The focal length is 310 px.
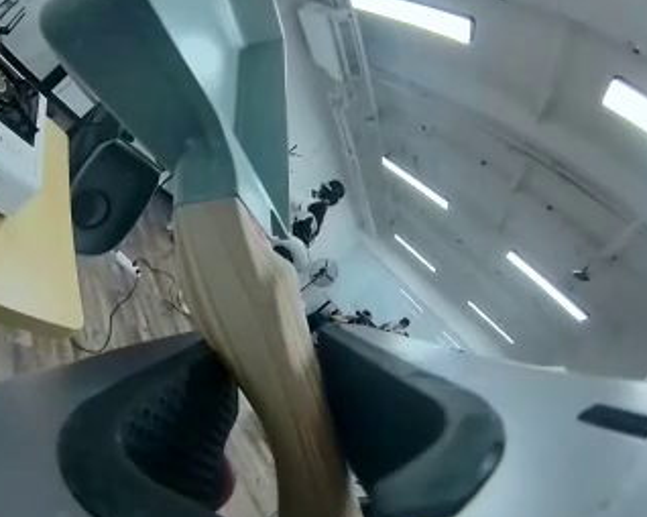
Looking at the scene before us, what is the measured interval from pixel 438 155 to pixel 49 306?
4.849 meters

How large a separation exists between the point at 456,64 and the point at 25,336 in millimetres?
3759

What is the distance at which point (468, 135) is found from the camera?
3.491 meters

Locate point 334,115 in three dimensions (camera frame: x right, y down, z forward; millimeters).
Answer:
(213, -2068, 4171)

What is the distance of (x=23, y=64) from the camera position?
1574 mm

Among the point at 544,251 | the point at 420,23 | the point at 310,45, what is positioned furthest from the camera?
the point at 544,251

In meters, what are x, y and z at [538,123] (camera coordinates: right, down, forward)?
(2.040, -1.123, 2.449)

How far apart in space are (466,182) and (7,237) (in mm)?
4929

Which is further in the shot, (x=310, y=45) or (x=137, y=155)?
(x=310, y=45)

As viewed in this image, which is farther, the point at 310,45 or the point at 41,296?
the point at 310,45

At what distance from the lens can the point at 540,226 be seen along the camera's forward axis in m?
3.791

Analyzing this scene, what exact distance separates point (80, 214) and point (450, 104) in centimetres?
358.3

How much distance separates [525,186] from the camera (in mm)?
3445

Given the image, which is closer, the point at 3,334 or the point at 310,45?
the point at 3,334

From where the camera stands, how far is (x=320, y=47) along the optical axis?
3.126m

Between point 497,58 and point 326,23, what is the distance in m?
1.745

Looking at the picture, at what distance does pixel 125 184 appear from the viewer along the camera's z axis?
899mm

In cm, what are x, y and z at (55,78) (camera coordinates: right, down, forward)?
(-148.6, -94.2, 111.2)

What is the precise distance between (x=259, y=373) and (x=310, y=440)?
24 millimetres

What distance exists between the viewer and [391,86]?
349.9 cm

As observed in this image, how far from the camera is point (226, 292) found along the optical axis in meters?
0.080

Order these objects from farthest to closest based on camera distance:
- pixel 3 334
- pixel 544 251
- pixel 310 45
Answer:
pixel 544 251 → pixel 310 45 → pixel 3 334

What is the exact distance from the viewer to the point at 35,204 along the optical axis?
0.358 meters
